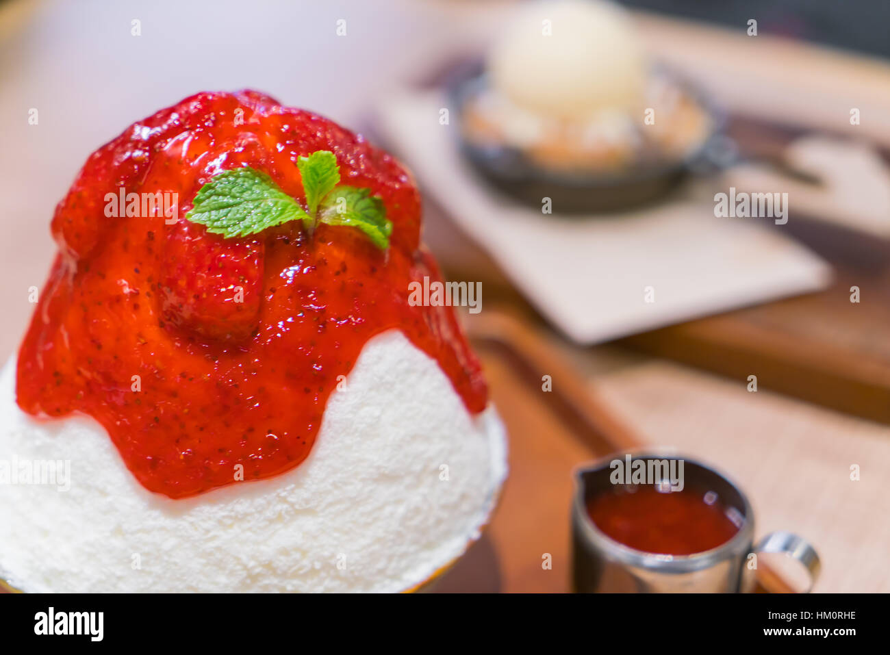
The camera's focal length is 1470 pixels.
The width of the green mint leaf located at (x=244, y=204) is 0.017 m.
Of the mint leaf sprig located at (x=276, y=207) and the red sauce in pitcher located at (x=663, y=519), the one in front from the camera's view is the mint leaf sprig.
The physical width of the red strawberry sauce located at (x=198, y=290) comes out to 0.112 m.
